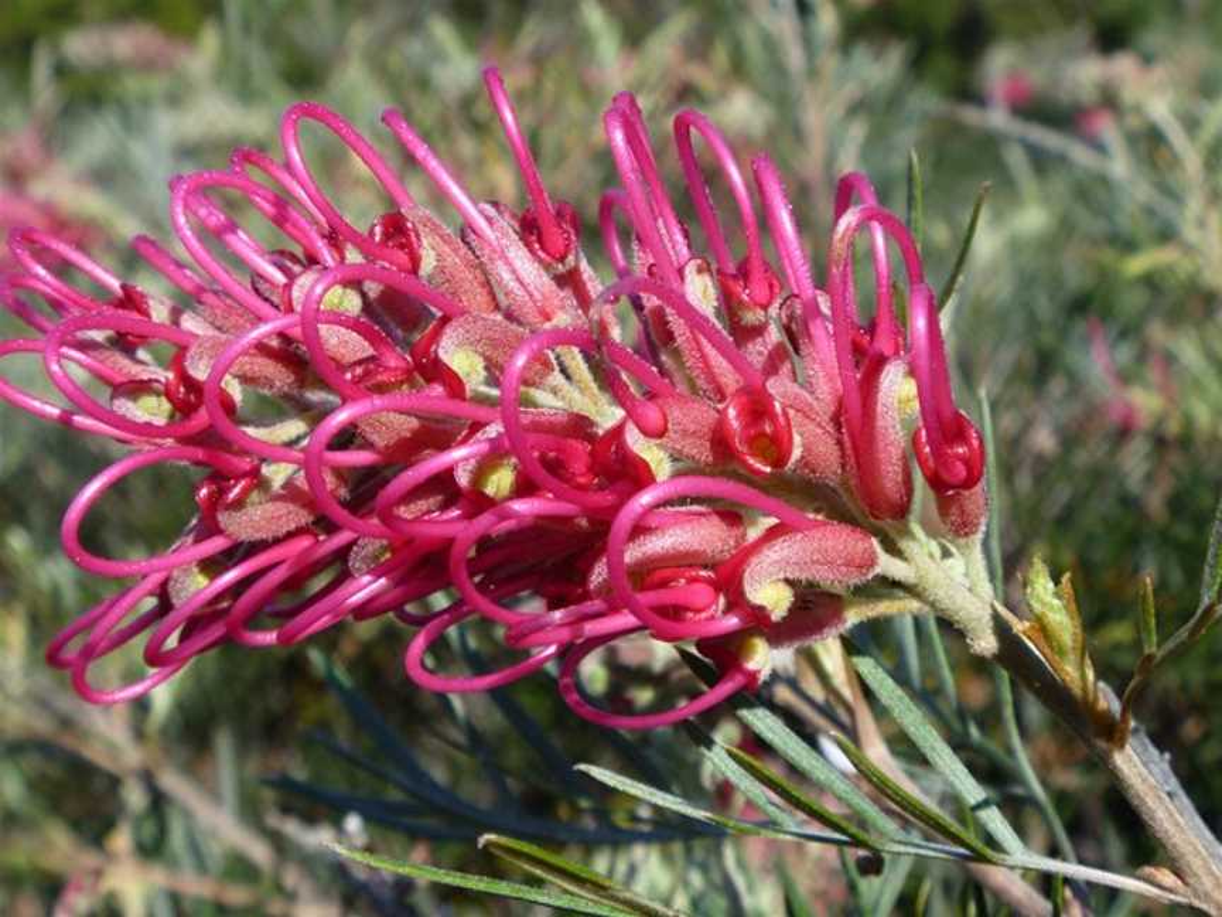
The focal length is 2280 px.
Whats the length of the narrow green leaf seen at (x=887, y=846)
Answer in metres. 0.045 metres or so.
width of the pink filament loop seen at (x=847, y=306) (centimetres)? I'd say 0.7 centimetres.
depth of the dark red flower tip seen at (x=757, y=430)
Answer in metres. About 0.172 metres from the camera.
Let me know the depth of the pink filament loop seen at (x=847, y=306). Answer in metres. Estimated at 0.171 metres.
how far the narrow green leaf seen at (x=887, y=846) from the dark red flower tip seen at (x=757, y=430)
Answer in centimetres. My estimate is 3.2 centimetres.
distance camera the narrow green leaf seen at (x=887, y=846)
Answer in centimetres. 16.3 centimetres, roughly.
